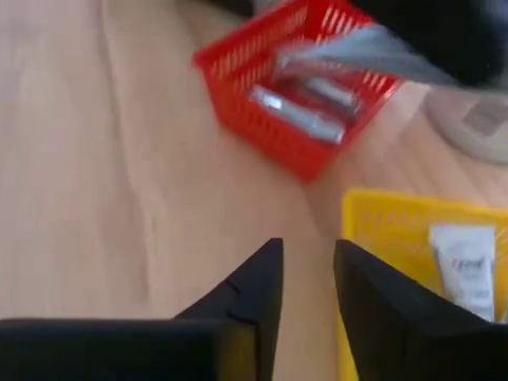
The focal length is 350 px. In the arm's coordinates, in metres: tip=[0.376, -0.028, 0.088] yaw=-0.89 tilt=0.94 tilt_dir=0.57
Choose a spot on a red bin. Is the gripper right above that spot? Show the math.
Red bin: at (286, 74)
Going straight down, the gripper lands at: (274, 320)
Gap right in the picture ≈ 0.003 m
Gap up in the picture ≈ 0.190 m
Picture right, in the arm's axes = (cos(yaw), sin(yaw)) = (cos(-0.89), sin(-0.89)) = (0.629, -0.777)
Picture up, in the arm's axes = (-sin(yaw), cos(yaw)) = (0.777, 0.629)
Move = gap right × picture right + gap up × picture up = 0.003 × (0.629, -0.777) + 0.190 × (0.777, 0.629) = (0.150, 0.117) m
New position = tip + move = (0.376, -0.028) + (0.150, 0.117) = (0.526, 0.089) m
Distance to move = √(0.150² + 0.117²) = 0.190 m
Lined up (within 0.02 m)? 0.190 ≥ 0.02, so no
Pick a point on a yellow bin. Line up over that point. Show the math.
Yellow bin: at (476, 254)
Going straight down, the gripper lands at: (274, 320)
Gap right in the picture ≈ 0.107 m
Gap up in the picture ≈ 0.030 m
Picture right, in the arm's axes = (cos(yaw), sin(yaw)) = (cos(-0.89), sin(-0.89)) = (0.629, -0.777)
Picture up, in the arm's axes = (-sin(yaw), cos(yaw)) = (0.777, 0.629)
Move = gap right × picture right + gap up × picture up = 0.107 × (0.629, -0.777) + 0.030 × (0.777, 0.629) = (0.091, -0.064) m
New position = tip + move = (0.376, -0.028) + (0.091, -0.064) = (0.467, -0.092) m
Distance to move = √(0.091² + (-0.064)²) = 0.111 m
Lined up to begin with (within 0.02 m)? 0.111 ≥ 0.02, so no
